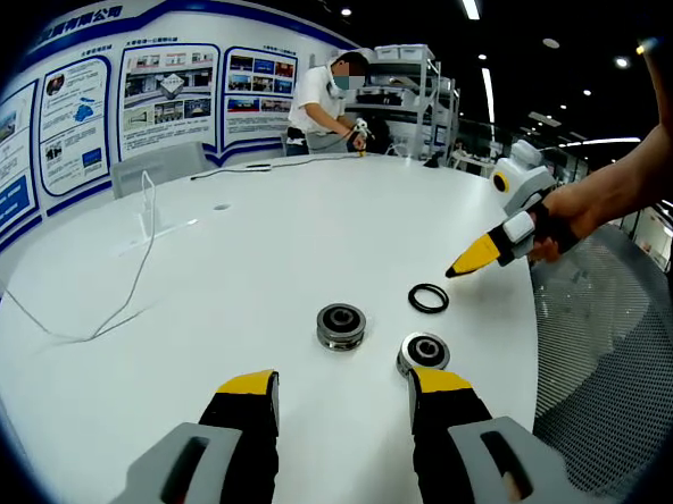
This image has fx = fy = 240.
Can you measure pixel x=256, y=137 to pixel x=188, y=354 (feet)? 8
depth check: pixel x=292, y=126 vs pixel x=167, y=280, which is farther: pixel x=292, y=126
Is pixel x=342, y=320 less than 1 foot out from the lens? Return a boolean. True
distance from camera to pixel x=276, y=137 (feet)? 8
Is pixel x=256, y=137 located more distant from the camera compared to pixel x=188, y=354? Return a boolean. True
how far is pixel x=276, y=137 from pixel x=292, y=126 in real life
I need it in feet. 4
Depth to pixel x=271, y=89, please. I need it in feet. 7
